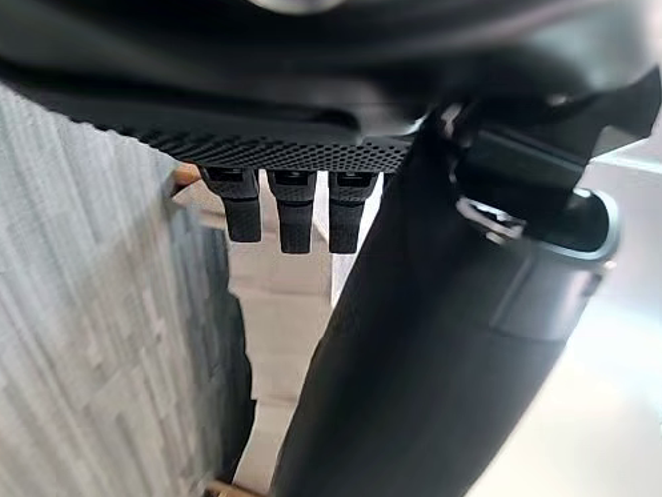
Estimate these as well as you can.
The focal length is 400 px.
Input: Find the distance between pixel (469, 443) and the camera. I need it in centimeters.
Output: 6.6 cm
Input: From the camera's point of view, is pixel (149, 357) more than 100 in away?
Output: no
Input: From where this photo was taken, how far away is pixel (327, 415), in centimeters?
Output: 7.5 cm
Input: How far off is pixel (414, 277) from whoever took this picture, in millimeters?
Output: 62 mm
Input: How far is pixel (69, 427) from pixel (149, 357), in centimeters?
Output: 28.9 cm
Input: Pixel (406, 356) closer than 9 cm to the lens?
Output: yes
